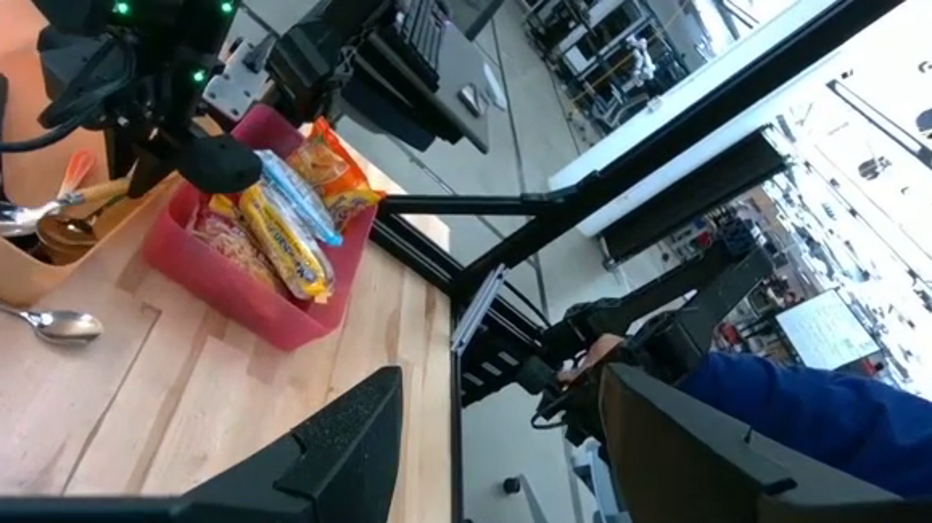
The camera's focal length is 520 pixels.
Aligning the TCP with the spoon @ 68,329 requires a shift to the left.
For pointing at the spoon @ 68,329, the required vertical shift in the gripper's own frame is down.
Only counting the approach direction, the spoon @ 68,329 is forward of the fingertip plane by 255 millimeters.
